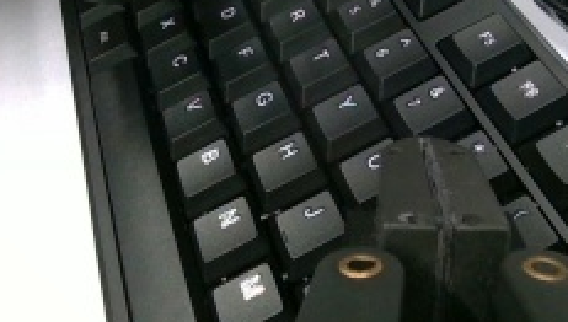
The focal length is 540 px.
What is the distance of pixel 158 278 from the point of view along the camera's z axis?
0.134 metres

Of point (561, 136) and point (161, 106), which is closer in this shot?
point (561, 136)

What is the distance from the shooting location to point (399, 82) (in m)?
0.135

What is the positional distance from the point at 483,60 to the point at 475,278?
7.4cm

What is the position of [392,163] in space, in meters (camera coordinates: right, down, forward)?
(0.018, 0.000, 0.087)

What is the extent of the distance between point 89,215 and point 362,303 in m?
0.129

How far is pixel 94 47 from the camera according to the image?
185 mm

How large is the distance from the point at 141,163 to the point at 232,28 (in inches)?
1.91

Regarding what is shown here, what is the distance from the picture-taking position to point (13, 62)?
22.1 centimetres

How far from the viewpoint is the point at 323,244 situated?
121mm

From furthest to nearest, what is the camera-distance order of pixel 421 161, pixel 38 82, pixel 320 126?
1. pixel 38 82
2. pixel 320 126
3. pixel 421 161

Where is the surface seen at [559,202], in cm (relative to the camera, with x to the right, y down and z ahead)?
(5.9, 0.9, 10.8)

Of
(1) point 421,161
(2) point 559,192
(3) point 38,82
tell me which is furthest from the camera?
(3) point 38,82

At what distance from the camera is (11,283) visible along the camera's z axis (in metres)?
0.169

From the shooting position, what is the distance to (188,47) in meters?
0.169

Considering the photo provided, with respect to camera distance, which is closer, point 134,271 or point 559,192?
point 559,192

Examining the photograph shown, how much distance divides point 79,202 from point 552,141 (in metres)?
0.138

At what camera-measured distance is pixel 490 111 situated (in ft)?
0.409

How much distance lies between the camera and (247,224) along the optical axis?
0.131m

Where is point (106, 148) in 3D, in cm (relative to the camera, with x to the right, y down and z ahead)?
(-5.0, -0.4, 16.2)

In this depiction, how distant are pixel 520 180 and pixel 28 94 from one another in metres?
0.175

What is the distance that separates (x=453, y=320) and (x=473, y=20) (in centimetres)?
9.4

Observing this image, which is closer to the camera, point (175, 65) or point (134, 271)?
point (134, 271)
